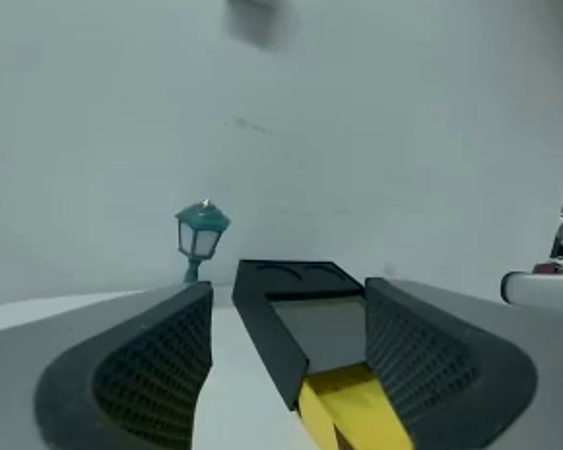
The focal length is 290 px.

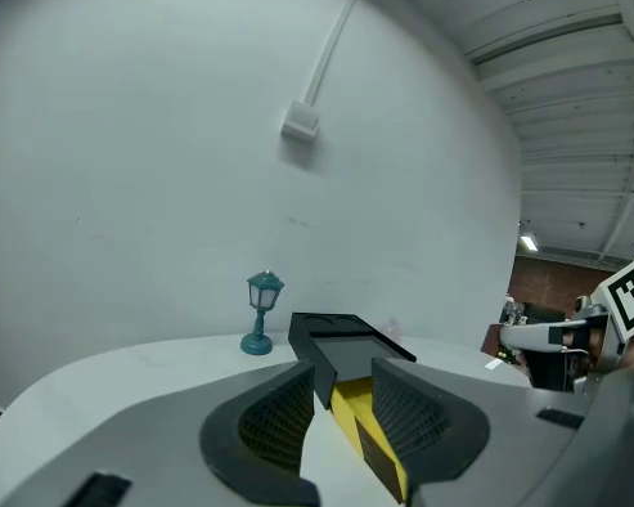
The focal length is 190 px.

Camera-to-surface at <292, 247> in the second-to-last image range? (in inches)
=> The picture puts the surface at <292, 247> in the second-to-last image at a depth of 24.8in.
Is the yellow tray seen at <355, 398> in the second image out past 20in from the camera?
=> nope
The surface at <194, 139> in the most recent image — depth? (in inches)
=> The range from the camera to the surface at <194, 139> in the most recent image is 16.2in.
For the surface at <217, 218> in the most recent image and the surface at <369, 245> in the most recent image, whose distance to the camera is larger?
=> Given the surface at <217, 218> in the most recent image and the surface at <369, 245> in the most recent image, the farther one from the lens is the surface at <369, 245> in the most recent image.
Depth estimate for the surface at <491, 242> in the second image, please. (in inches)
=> Measured from the camera, the surface at <491, 242> in the second image is 38.9in away.
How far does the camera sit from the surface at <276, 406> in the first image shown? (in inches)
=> The range from the camera to the surface at <276, 406> in the first image shown is 13.7in.
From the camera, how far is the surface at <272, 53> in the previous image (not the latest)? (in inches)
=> The surface at <272, 53> in the previous image (not the latest) sits 18.5in from the camera.
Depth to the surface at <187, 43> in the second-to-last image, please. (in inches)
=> Seen from the camera, the surface at <187, 43> in the second-to-last image lies at a depth of 16.2in.
